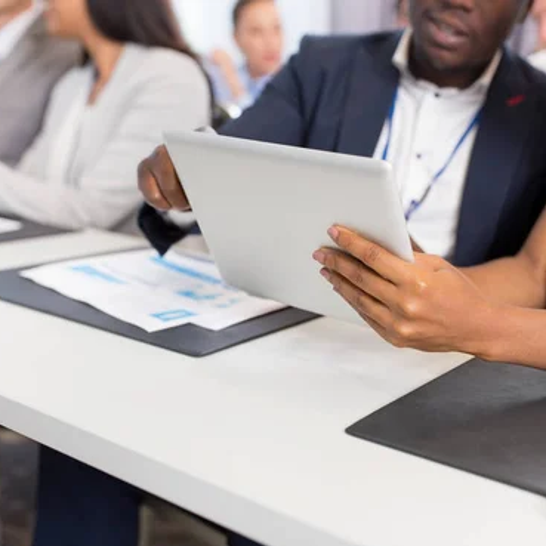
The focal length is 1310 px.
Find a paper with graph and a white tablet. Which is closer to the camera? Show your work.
Paper with graph: pixel (154, 289), depth ≈ 146.5 cm
White tablet: pixel (284, 212), depth ≈ 119.8 cm
Compare the depths: 119.8 < 146.5
Closer: white tablet
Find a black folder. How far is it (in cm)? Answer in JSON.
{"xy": [496, 422], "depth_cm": 112.3}
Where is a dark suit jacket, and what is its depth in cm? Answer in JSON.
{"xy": [358, 113], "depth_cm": 179.5}
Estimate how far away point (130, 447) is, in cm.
106.3
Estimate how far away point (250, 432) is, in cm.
109.5
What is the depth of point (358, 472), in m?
1.04
